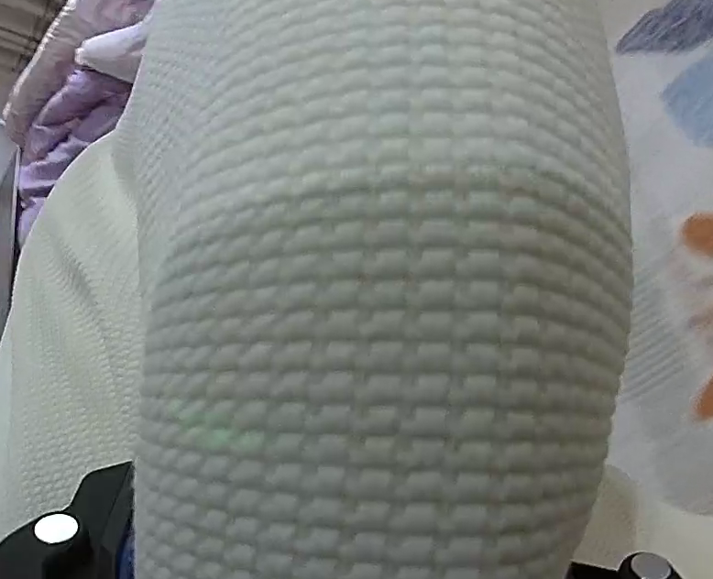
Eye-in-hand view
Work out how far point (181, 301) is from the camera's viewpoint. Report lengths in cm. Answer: 6.6 cm
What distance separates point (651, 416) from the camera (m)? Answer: 0.369 m
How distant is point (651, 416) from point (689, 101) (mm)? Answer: 241 mm
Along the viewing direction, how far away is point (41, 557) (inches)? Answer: 2.6 in
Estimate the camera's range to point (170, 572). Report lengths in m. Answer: 0.061 m
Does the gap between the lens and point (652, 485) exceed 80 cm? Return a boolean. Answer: false
